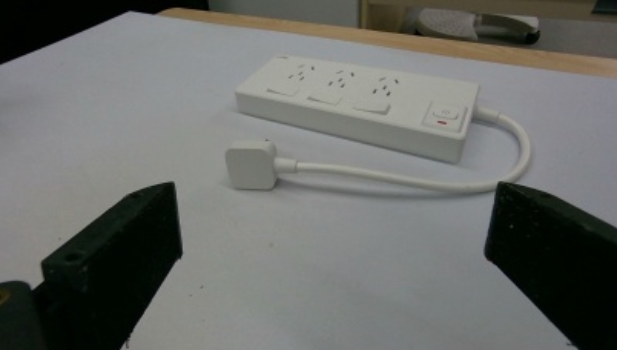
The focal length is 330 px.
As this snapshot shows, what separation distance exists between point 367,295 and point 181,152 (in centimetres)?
20.5

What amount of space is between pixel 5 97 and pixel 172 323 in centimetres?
43.1

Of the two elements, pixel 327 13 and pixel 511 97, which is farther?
pixel 327 13

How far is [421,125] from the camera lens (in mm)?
259

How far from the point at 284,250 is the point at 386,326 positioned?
0.07m

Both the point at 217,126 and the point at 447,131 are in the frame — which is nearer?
the point at 447,131

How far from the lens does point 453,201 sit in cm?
23.4

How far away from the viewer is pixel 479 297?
0.603 ft

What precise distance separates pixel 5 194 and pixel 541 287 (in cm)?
37.3

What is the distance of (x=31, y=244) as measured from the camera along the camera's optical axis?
9.27 inches

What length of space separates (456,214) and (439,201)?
0.047 ft

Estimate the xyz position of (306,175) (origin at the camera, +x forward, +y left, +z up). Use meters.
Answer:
(0.265, 0.002, -0.001)

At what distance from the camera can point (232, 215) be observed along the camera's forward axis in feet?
0.79

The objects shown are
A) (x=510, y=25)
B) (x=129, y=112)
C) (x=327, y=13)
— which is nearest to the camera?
(x=129, y=112)

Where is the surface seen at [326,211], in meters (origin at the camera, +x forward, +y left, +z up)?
(0.237, -0.012, -0.025)

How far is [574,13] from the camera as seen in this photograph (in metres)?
1.14

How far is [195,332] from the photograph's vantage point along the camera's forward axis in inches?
7.14

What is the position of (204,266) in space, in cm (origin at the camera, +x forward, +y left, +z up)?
(21.2, 6.6, -5.8)

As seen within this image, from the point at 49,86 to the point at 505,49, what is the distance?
1.972 feet

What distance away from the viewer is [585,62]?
1.298 feet

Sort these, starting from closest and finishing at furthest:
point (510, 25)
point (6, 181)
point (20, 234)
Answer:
1. point (20, 234)
2. point (6, 181)
3. point (510, 25)

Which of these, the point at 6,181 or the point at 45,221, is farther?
the point at 6,181

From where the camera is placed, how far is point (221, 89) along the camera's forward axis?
0.38m
